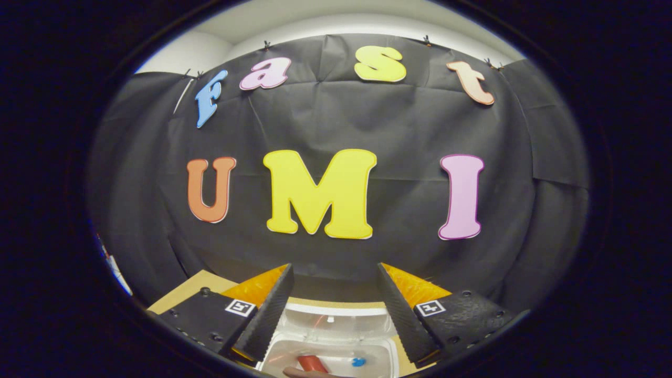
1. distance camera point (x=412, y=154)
The camera is 0.458 m from point (x=412, y=154).
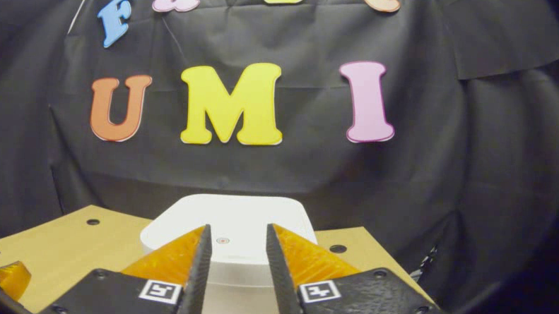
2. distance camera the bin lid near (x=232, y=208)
The camera is 0.346 m from the bin lid near (x=232, y=208).
